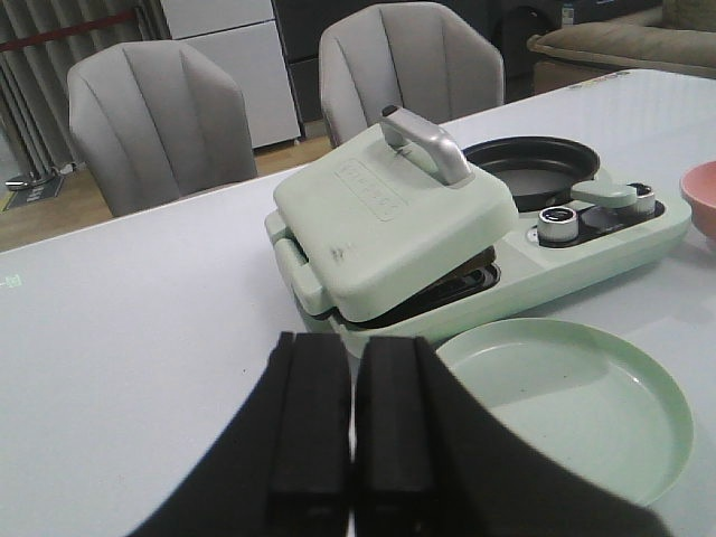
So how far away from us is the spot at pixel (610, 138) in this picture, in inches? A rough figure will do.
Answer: 32 inches.
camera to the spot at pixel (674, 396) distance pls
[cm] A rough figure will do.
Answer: 37 centimetres.
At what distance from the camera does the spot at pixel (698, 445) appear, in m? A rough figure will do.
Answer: 0.36 metres.
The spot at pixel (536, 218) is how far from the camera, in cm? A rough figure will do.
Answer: 53 centimetres.
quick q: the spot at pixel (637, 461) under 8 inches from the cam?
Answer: No.
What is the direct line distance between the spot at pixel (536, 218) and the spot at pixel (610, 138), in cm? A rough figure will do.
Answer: 38 centimetres.
